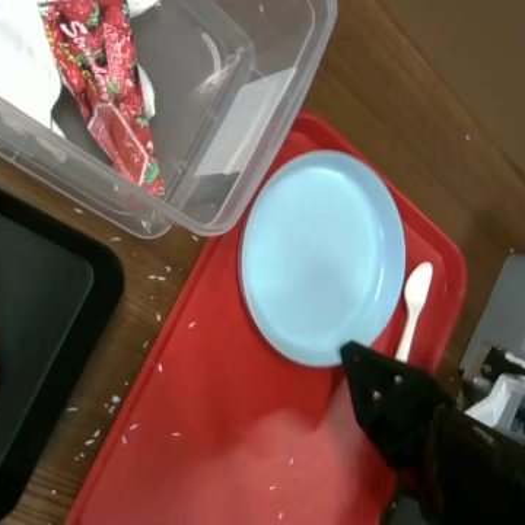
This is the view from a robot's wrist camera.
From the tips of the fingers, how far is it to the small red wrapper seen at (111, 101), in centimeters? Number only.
26.6
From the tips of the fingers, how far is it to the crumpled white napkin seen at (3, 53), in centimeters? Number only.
28.1
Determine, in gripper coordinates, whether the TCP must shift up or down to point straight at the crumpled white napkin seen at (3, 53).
up
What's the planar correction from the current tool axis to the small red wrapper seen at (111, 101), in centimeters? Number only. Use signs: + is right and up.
[-5.9, 3.1]
